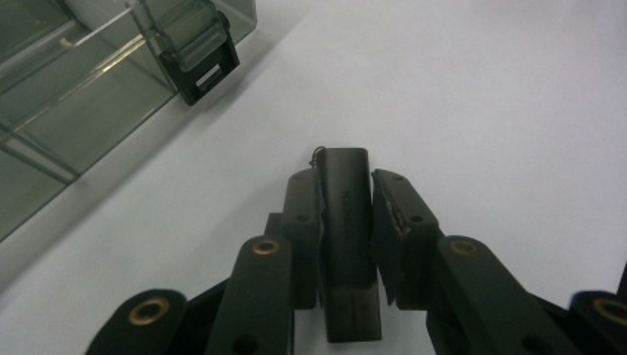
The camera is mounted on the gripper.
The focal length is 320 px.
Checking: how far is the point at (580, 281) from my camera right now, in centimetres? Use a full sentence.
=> The depth of the point at (580, 281) is 11.1 centimetres.
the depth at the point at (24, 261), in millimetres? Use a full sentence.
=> In this image, the depth of the point at (24, 261) is roughly 102 millimetres.
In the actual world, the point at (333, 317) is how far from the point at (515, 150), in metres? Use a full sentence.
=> The distance of the point at (333, 317) from the point at (515, 150) is about 0.102 metres.
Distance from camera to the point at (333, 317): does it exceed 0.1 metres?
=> nope
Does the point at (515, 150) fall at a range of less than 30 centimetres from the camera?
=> yep
